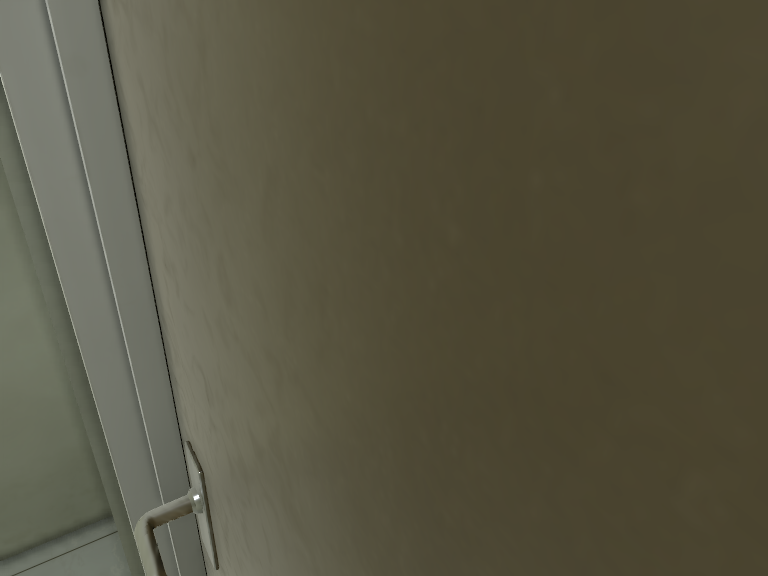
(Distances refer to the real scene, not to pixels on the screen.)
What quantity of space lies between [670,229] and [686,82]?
0.059ft

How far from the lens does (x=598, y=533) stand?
0.337 ft

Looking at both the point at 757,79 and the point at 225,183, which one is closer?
the point at 757,79

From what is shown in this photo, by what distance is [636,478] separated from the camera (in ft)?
0.302

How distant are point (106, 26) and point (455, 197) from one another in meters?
0.351

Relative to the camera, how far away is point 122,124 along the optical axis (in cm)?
41.4

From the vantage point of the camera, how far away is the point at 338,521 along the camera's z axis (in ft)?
0.740

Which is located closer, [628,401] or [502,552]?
[628,401]

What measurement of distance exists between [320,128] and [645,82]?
0.313ft

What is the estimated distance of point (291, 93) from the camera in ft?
0.536

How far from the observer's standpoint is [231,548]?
19.15 inches

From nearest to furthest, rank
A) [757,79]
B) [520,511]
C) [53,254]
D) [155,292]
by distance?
[757,79], [520,511], [53,254], [155,292]

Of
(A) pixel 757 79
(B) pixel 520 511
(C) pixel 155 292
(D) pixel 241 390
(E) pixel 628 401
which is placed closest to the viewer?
(A) pixel 757 79

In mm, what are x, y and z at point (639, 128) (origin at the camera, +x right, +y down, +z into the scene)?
(33, -21, 76)

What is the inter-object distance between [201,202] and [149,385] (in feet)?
0.989

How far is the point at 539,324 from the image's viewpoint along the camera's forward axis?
0.102 meters

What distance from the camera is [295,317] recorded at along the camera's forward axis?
0.208 meters

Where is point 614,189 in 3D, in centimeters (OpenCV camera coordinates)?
(3.2, -1.4, 8.2)

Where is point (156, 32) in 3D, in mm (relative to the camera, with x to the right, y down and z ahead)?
(-104, -117, 270)

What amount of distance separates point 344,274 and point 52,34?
320 mm

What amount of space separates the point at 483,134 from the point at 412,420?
0.079 metres

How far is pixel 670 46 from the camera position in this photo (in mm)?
70

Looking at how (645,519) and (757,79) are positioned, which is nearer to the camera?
(757,79)
